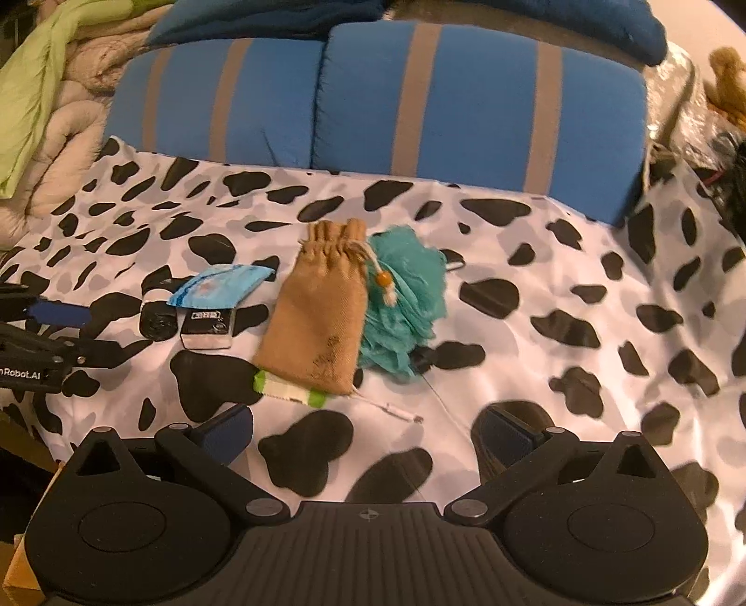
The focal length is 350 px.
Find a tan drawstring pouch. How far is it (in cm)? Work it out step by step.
Position in the image: (309, 346)
Edge pixels: (301, 385), (327, 221)
Size in the image = √((327 - 301)² + (385 - 221)²) = 166 px
Physical size ≈ 12.9 cm
Depth = focal length × physical size / size in the image = 350 × 12.9 / 166 = 27.2 cm
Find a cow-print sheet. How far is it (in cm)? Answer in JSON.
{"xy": [578, 325], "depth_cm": 33.3}
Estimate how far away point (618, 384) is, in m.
0.28
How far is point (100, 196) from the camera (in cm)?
57.5
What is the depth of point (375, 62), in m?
0.47
